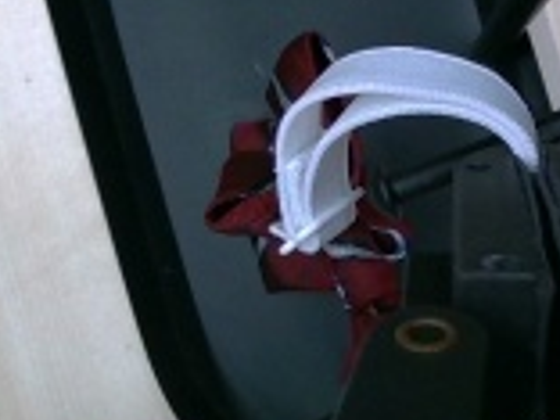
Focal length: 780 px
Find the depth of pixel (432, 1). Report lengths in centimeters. 28.6 cm
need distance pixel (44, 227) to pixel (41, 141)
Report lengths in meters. 0.032 m
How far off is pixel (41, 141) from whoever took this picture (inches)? 12.3 in
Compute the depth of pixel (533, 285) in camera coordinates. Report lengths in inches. 3.0 in
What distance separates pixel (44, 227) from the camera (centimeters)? 31.3 cm
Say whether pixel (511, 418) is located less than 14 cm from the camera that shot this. yes
